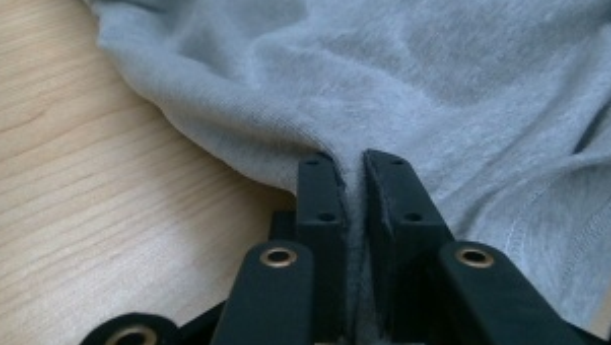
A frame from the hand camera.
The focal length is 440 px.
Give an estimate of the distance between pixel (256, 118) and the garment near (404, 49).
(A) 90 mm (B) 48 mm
(A)
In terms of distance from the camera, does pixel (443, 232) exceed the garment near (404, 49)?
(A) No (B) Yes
(A)
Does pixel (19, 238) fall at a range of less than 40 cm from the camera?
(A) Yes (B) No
(A)
